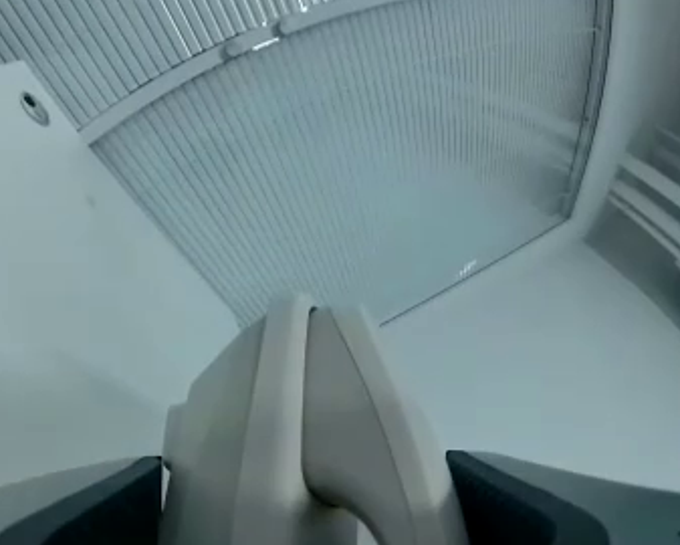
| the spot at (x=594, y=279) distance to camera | 1.349 meters |
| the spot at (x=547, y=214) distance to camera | 1.359 meters |
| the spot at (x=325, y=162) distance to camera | 0.754 meters |
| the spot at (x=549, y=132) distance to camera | 1.010 meters |
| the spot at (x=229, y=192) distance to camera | 0.692 meters |
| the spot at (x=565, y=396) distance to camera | 1.065 meters |
